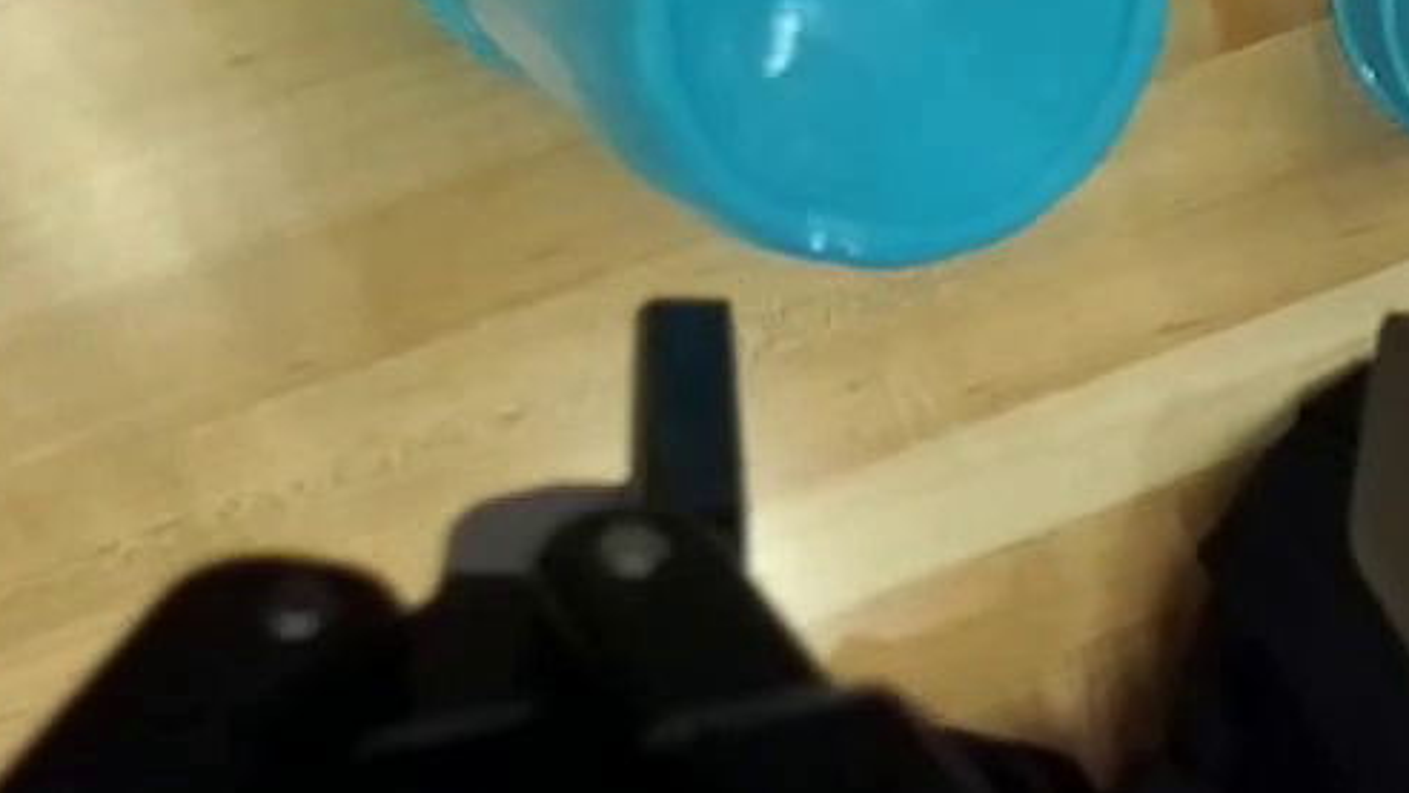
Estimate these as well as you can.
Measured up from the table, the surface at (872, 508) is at 0 cm.
